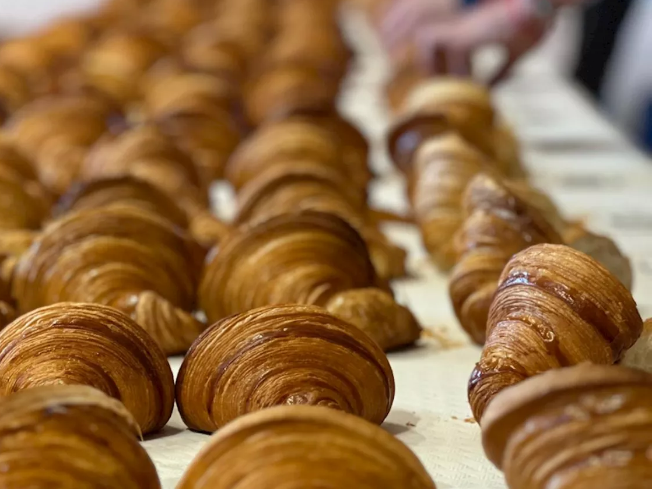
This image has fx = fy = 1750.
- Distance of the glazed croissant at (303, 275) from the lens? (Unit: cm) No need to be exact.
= 99
